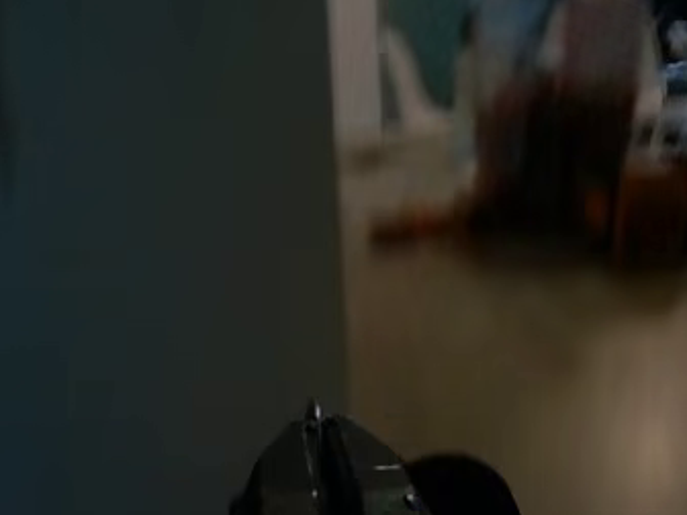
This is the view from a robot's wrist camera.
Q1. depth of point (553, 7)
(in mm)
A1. 760

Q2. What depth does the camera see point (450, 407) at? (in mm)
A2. 477

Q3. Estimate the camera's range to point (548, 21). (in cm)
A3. 76.2

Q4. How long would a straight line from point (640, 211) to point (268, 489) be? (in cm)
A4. 66.6

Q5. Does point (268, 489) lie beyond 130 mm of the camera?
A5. No.

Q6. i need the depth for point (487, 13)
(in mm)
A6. 783

